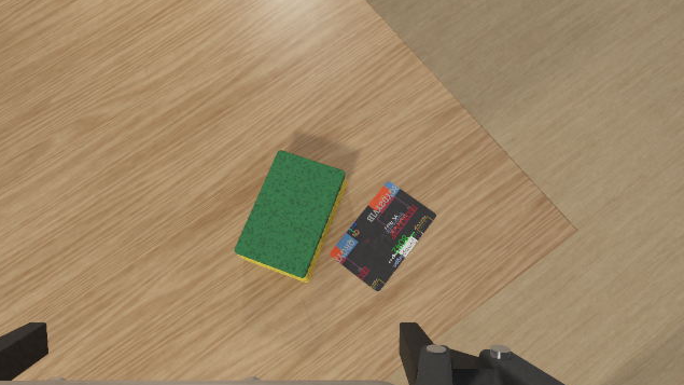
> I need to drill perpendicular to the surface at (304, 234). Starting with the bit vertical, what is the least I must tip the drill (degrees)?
0
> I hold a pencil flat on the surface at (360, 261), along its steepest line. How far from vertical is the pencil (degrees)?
90
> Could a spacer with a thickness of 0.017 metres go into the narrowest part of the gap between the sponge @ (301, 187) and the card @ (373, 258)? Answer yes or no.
no
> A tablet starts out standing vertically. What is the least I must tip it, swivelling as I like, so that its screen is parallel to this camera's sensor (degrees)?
71
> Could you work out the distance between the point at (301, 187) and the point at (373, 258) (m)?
0.087
